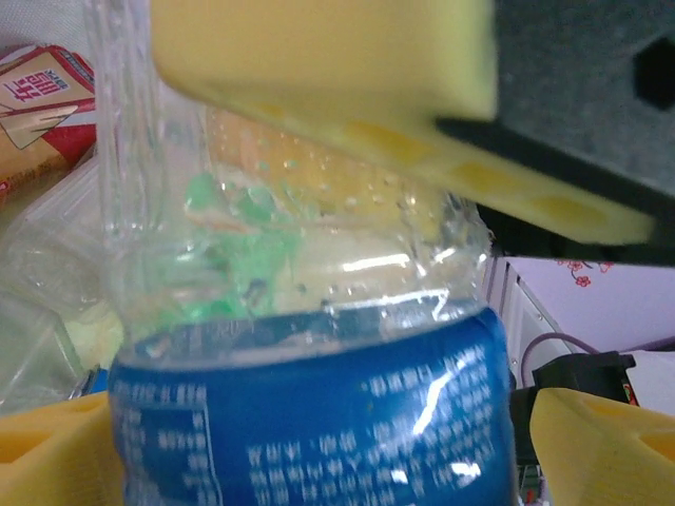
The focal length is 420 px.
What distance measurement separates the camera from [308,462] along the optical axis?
53 millimetres

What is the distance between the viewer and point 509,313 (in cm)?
58.5

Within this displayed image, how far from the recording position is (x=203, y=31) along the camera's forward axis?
4.9 centimetres

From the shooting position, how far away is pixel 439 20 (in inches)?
1.43

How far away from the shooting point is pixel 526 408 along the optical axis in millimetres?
363

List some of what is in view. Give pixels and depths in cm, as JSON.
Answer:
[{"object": "blue label", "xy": [316, 422], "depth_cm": 5.3}]

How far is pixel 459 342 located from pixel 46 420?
0.234 feet

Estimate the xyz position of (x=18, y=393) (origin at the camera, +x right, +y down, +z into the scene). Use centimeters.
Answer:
(-12.2, 5.4, 15.7)

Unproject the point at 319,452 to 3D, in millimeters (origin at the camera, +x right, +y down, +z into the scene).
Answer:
(-2, 26, 53)

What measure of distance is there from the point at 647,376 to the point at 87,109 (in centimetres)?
42.1

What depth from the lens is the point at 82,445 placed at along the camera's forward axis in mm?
71

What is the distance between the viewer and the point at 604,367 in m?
0.33

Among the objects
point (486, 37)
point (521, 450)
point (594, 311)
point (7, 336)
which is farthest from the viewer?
point (594, 311)

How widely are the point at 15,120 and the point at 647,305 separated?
731 mm

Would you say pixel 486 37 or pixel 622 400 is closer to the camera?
pixel 486 37

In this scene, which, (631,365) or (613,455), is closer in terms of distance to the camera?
(613,455)

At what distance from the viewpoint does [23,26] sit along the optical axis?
21.9 centimetres
